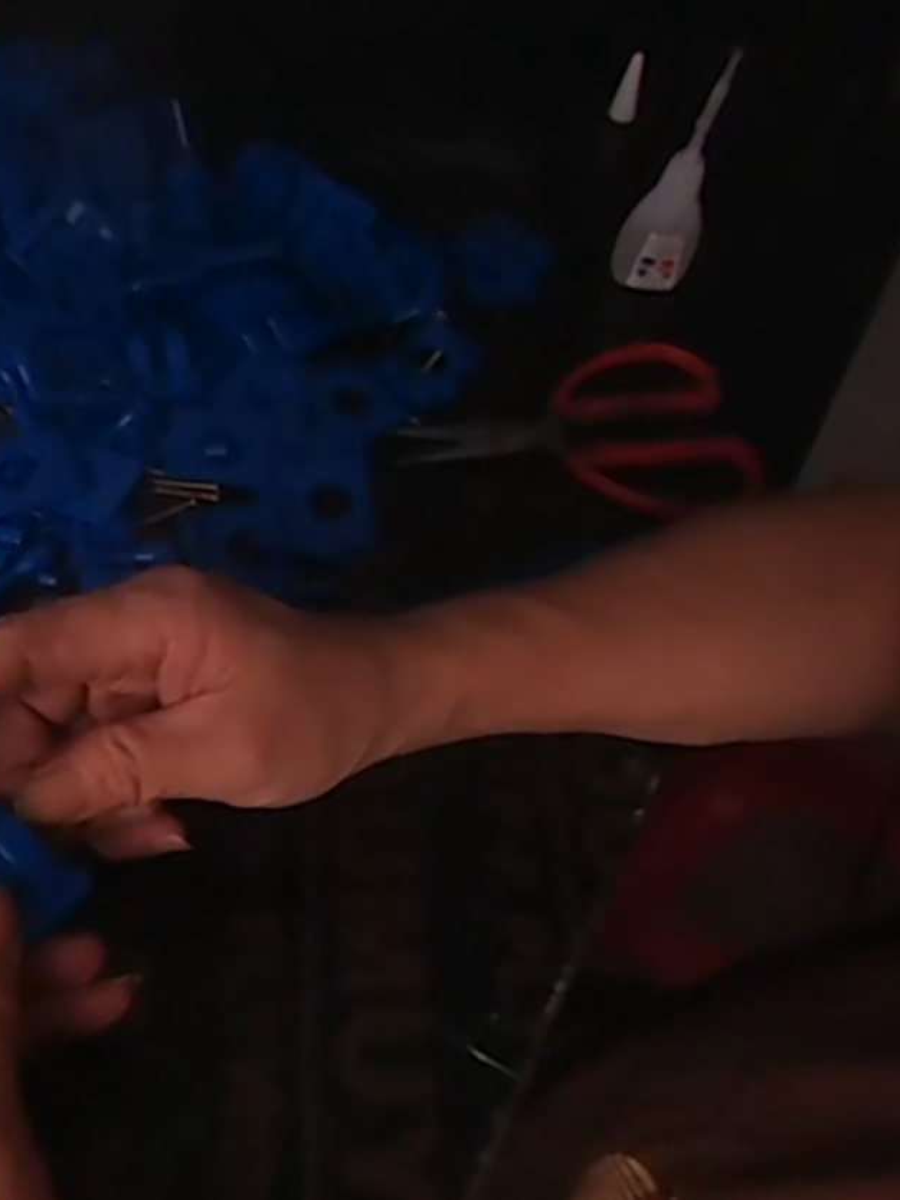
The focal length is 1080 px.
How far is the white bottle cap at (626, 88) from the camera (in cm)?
56.9
